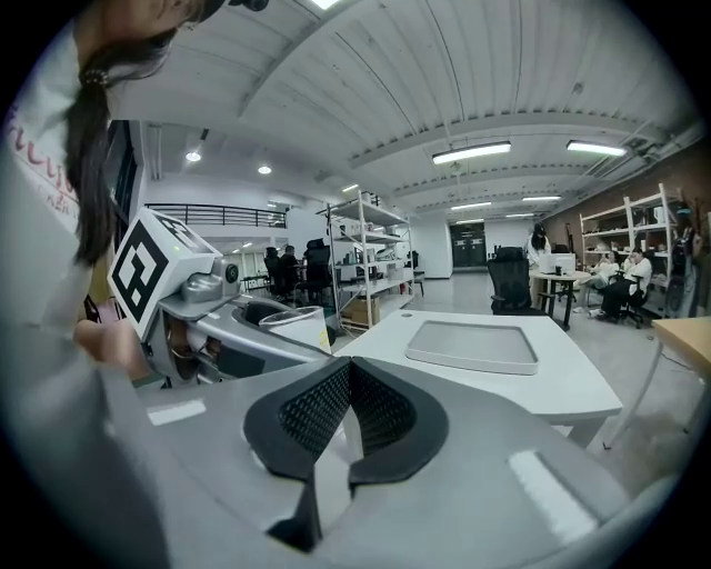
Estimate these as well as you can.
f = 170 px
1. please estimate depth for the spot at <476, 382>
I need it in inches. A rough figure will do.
~9 inches.
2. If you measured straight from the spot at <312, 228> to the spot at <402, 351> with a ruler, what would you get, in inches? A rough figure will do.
~244 inches.
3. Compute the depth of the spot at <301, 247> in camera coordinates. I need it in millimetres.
~6029 millimetres.
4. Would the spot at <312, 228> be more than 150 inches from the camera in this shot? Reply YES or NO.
YES.
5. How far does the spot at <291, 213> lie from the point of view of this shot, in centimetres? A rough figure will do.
~603 centimetres.
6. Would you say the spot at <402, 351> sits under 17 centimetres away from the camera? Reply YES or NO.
NO.
